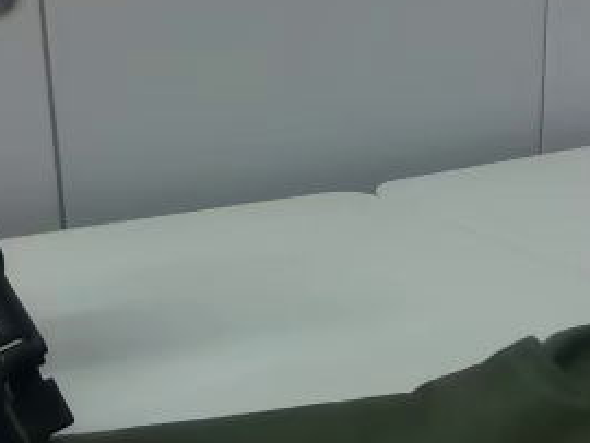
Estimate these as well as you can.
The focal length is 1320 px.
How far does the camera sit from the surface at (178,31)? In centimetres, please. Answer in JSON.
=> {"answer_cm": 92.4}
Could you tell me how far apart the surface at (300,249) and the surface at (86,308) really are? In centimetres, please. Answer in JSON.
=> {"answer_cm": 15.1}
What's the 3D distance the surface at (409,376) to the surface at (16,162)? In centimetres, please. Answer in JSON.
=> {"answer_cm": 40.2}
